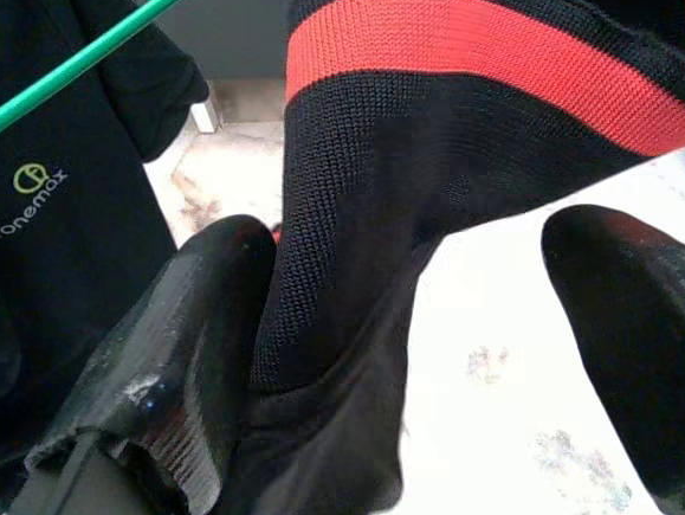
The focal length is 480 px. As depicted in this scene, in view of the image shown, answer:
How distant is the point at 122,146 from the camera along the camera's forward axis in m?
0.409

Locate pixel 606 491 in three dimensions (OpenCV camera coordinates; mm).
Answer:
(348, 309, 639)

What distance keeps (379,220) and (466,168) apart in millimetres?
19

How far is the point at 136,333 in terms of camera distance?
0.201ft

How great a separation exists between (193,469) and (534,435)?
0.719 m

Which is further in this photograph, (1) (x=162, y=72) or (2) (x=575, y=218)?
(1) (x=162, y=72)

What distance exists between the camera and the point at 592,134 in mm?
83

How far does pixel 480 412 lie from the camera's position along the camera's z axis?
0.703m

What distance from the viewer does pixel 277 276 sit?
0.261 feet

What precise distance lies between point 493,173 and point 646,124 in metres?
0.026

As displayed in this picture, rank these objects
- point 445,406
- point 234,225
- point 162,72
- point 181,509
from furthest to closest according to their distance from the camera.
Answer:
point 445,406 > point 162,72 > point 234,225 > point 181,509

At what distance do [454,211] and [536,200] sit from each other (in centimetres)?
1.6

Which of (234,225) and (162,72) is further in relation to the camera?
(162,72)

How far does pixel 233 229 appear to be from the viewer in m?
0.082

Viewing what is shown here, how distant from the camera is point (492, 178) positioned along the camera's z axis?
8.7 centimetres

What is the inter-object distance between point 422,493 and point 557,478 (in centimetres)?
18.2

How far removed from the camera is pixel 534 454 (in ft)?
2.194

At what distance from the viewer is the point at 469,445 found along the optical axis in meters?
0.681

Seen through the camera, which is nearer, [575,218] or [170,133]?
[575,218]

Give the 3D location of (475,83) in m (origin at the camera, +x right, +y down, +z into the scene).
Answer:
(0.021, -0.028, 0.076)

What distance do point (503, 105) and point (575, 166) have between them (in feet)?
0.068

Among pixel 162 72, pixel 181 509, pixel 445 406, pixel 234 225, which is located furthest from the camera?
pixel 445 406

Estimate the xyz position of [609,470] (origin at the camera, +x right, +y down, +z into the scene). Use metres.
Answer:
(0.360, 0.286, 0.652)
